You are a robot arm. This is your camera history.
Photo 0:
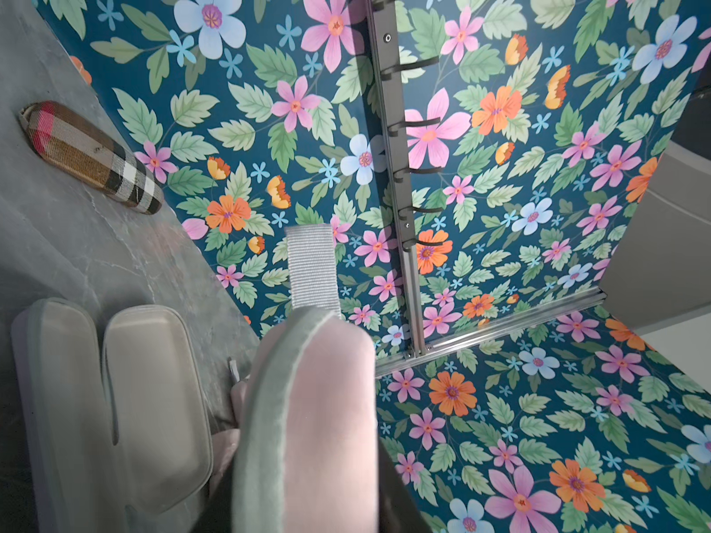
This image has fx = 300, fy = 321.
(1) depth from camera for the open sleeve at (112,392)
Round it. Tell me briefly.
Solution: Looks like 0.27 m.
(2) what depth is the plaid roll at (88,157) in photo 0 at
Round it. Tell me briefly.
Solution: Estimated at 0.29 m.
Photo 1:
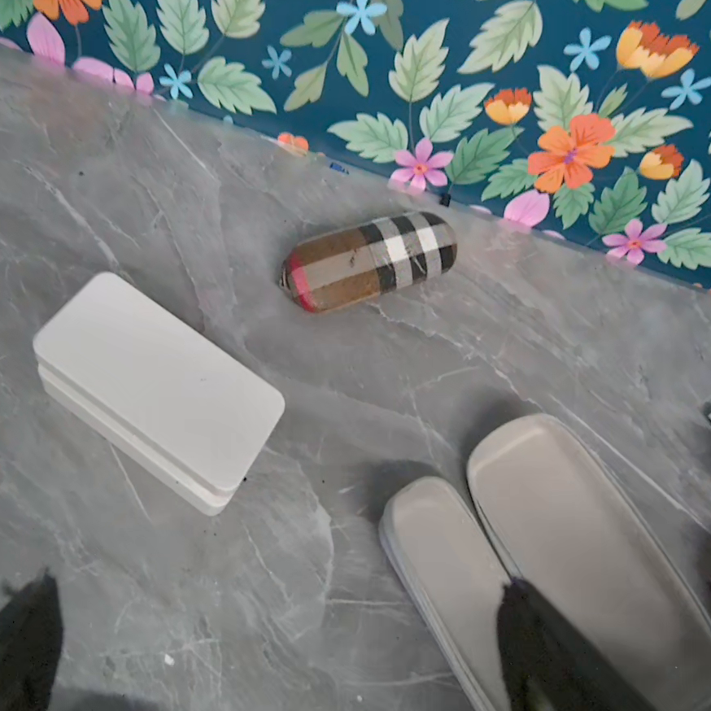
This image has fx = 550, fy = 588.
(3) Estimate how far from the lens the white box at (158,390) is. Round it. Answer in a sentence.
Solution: It's 0.31 m away.
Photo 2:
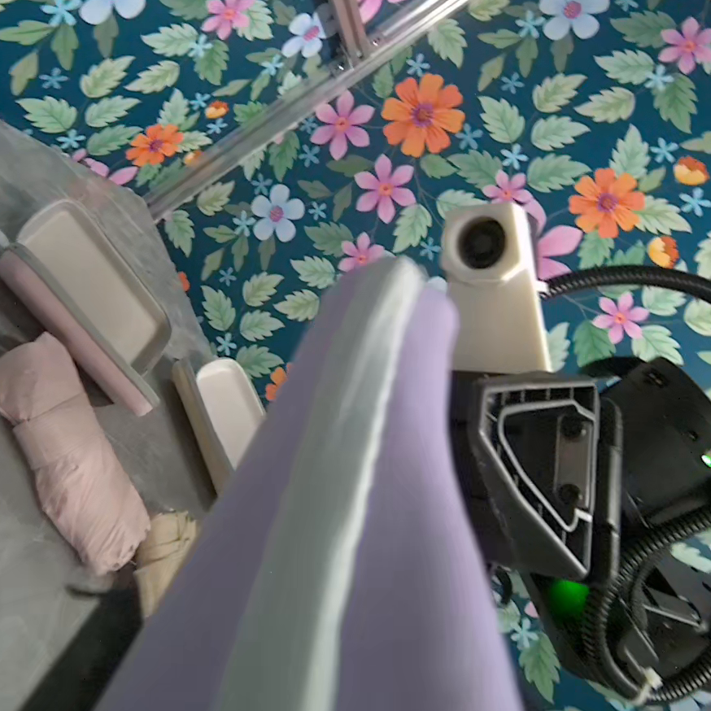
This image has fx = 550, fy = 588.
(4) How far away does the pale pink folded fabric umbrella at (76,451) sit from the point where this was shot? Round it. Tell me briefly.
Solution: Around 0.38 m.
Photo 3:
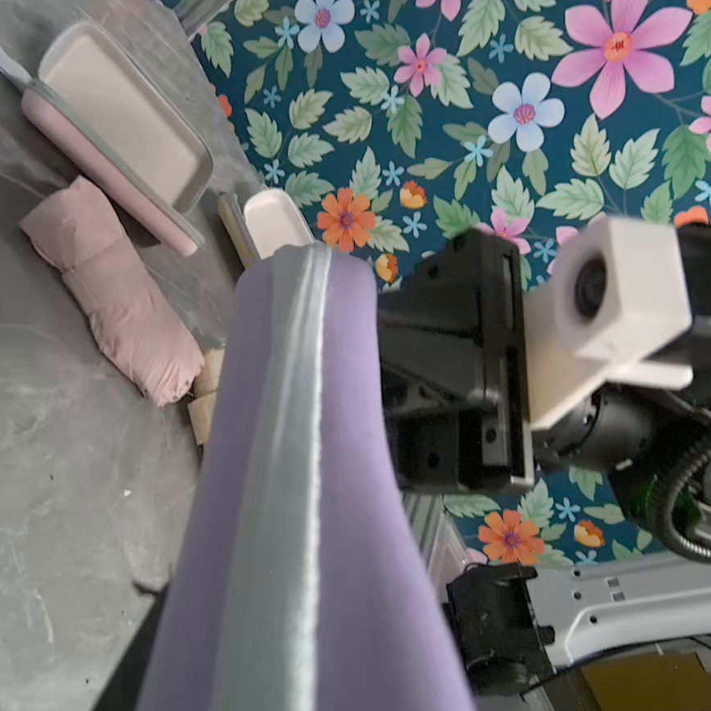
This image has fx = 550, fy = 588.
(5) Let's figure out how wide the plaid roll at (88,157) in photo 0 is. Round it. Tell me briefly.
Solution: 0.05 m, roughly.
